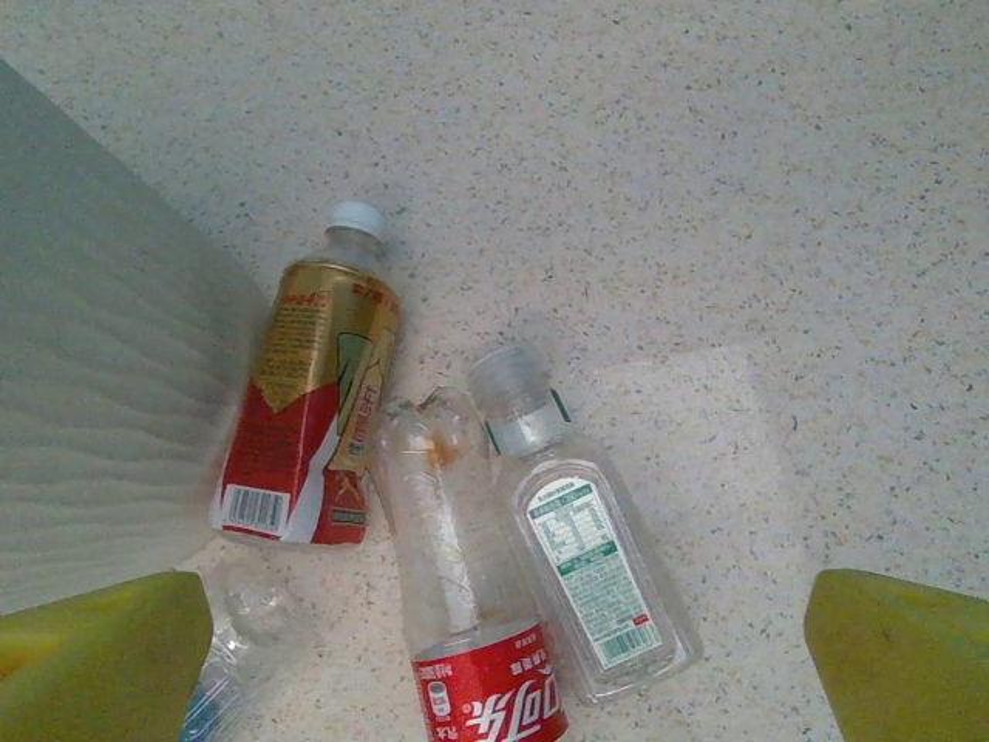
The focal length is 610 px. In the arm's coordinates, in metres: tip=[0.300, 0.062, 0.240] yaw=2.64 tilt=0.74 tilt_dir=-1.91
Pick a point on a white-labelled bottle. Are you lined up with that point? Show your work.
White-labelled bottle: pixel (609, 602)
Going straight down, the gripper lands at: (563, 563)
Offset right in the image ≈ 0.018 m
Offset up in the image ≈ -0.015 m
Image right, in the arm's axes = (cos(yaw), sin(yaw)) = (cos(2.64), sin(2.64)) = (-0.877, 0.481)
Image up, in the arm's axes = (-sin(yaw), cos(yaw)) = (-0.481, -0.877)
Move = offset right * image right + offset up * image up = 0.018 * (-0.877, 0.481) + (-0.015) * (-0.481, -0.877) = (-0.009, 0.022) m
Goal = tip + move = (0.300, 0.062) + (-0.009, 0.022) = (0.291, 0.084) m
Length of the move = sqrt((-0.009)^2 + 0.022^2) = 0.024 m
Lined up (within 0.02 m)? 0.024 >= 0.02, so no
